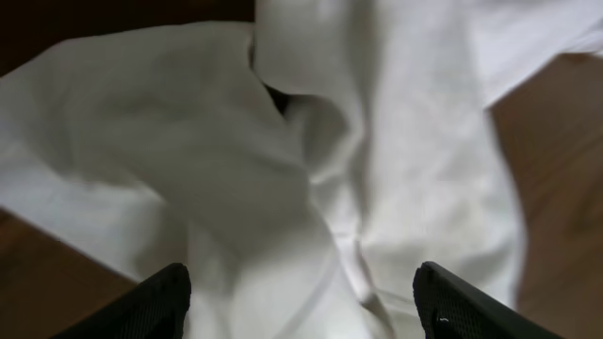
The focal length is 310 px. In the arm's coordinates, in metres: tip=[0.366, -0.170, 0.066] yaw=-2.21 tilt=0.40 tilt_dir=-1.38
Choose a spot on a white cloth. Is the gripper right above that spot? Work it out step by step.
White cloth: pixel (157, 126)
Spot straight below the gripper: (264, 209)
Offset right in the picture ≈ -0.048 m
Offset up in the picture ≈ 0.045 m
Picture right, in the arm's axes = (cos(yaw), sin(yaw)) = (cos(-2.21), sin(-2.21)) = (-0.597, -0.803)
Picture up, in the arm's axes = (-sin(yaw), cos(yaw)) = (0.803, -0.597)
Move = offset right · picture right + offset up · picture up = -0.048 · (-0.597, -0.803) + 0.045 · (0.803, -0.597) = (0.065, 0.012) m
New position = tip + move = (0.366, -0.170) + (0.065, 0.012) = (0.431, -0.158) m
Length of the move = √(0.065² + 0.012²) = 0.066 m
Lined up (within 0.02 m)? 0.066 ≥ 0.02, so no
